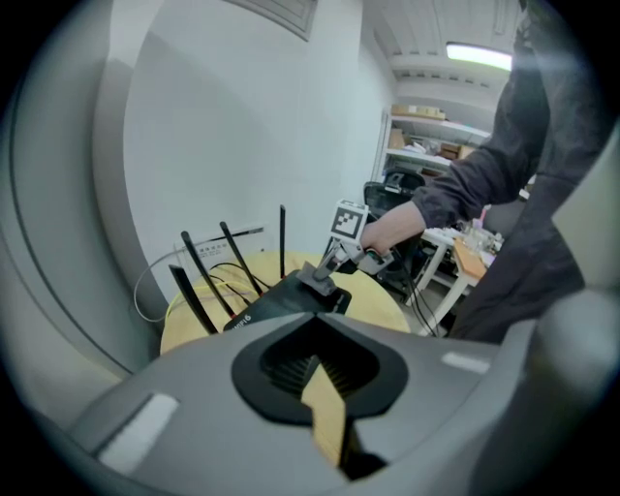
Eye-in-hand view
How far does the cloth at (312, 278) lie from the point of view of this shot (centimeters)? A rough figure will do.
35 cm
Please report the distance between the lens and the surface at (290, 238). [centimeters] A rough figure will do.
68 cm
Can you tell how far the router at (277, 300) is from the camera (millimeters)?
293 mm
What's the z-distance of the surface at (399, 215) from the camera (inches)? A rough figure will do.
10 in
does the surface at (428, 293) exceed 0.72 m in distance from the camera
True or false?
True
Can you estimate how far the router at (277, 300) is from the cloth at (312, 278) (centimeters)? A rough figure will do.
10 cm
